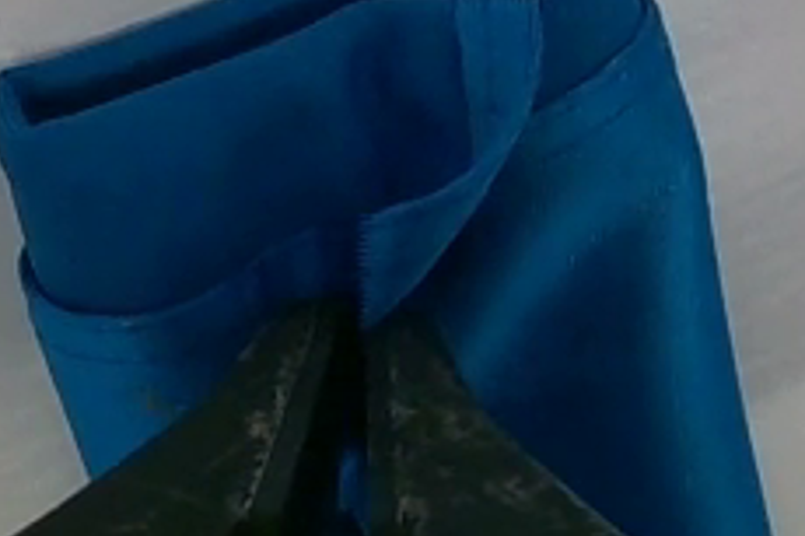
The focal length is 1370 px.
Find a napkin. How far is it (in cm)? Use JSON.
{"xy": [439, 106], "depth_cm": 15.3}
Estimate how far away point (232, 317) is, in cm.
15.0
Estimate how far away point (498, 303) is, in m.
0.165
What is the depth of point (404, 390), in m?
0.112
